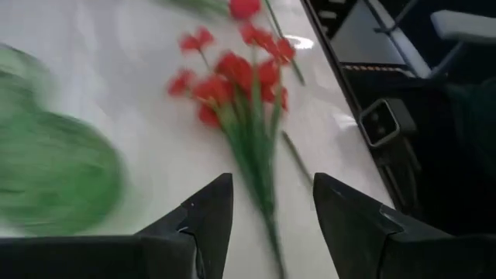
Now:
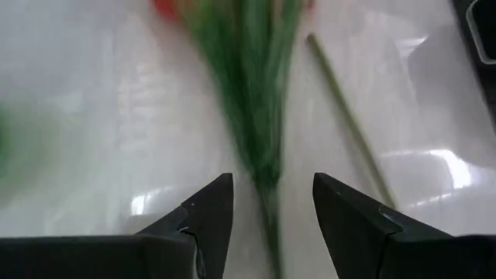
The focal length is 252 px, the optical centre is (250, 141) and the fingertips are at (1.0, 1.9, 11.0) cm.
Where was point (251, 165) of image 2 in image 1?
[260, 203]
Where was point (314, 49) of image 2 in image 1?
[285, 139]
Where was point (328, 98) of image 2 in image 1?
[296, 167]
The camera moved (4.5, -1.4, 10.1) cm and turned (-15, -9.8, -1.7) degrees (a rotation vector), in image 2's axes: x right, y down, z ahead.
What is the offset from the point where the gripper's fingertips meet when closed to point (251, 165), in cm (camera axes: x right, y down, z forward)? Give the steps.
Match in image 1: (260, 203)
Lens distortion: small
With the camera's turn undone = (260, 203) rotated by (15, 9.8, 1.7) degrees = (302, 137)
Shift in x = 302 - 251 = 51 px
Pixels from centre = 302 - 250 = 52 px
Depth = (focal length * move right - pixels from centre * move ahead) / shift = (252 * 4.5 - 52 * 10.1) / 51 = (1134 - 525.2) / 51 = 608.8 / 51 = 11.9 cm
Right of the camera = (x - centre x) * depth / focal length = (251 - 250) * 11.9 / 252 = 0.0 cm
Down from the camera = (y - centre y) * depth / focal length = (165 - 141) * 11.9 / 252 = 1.1 cm
Offset = (right, down, depth) - fingertips = (0.0, 1.1, 11.9) - (1.0, 1.9, 11.0) = (-1.0, -0.8, 0.9) cm
If I closed now, would that point be between the fingertips? maybe
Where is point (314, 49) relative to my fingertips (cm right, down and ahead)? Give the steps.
Match in image 1: (285, 139)
Lens distortion: small
With the camera's turn undone = (285, 139) rotated by (15, 9.8, 1.7) degrees = (334, 72)
Shift in y = 72 - 49 = 23 px
Pixels from centre = 72 - 141 = -69 px
Depth = (focal length * move down - pixels from centre * move ahead) / shift = (252 * (-1.4) - (-69) * 10.1) / 23 = (-352.8 - (-696.9)) / 23 = 344.1 / 23 = 15.0 cm
Right of the camera = (x - centre x) * depth / focal length = (314 - 250) * 15.0 / 252 = 3.8 cm
Down from the camera = (y - centre y) * depth / focal length = (49 - 141) * 15.0 / 252 = -5.5 cm
Offset = (right, down, depth) - fingertips = (3.8, -5.5, 15.0) - (1.0, 1.9, 11.0) = (2.8, -7.4, 4.0) cm
If I closed now, would that point be between the fingertips? no
